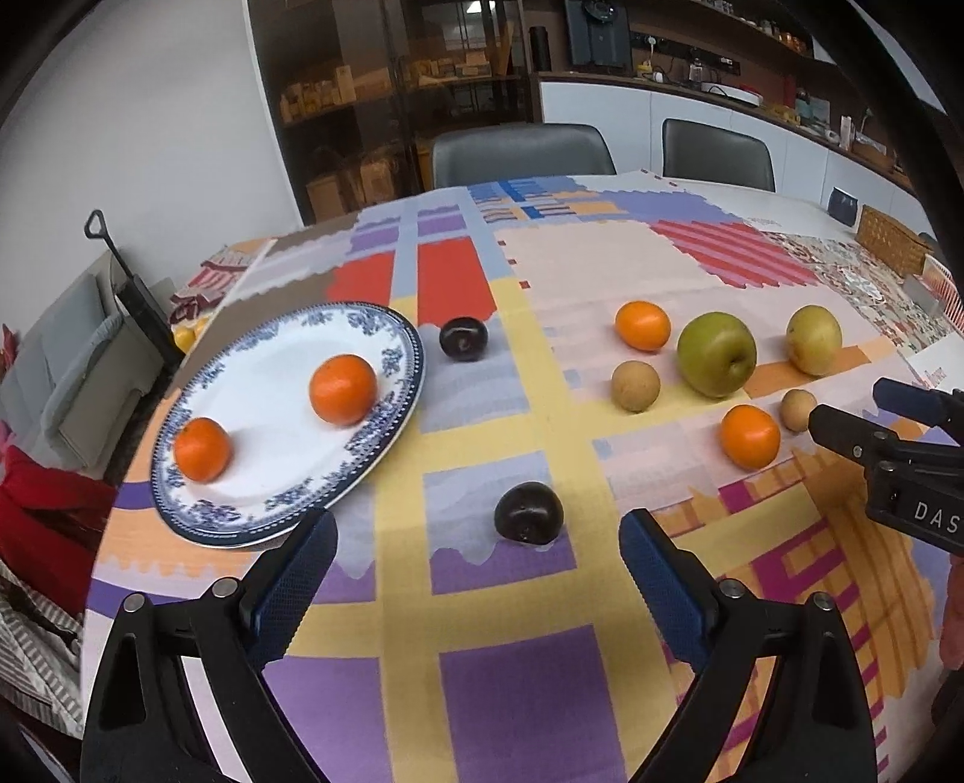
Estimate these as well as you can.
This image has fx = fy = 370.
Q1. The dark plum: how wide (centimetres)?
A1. Around 2.8cm.

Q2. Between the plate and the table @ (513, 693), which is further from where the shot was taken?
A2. The plate.

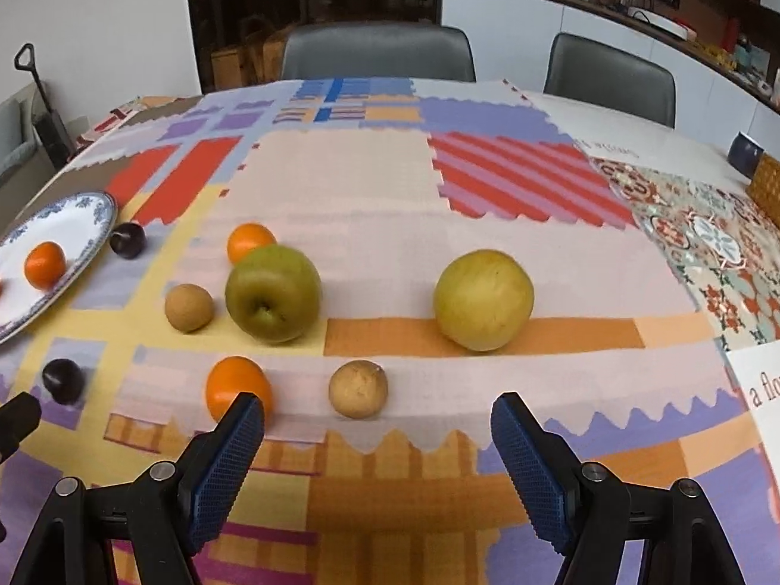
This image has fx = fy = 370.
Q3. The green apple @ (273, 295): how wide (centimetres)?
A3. Around 4.8cm.

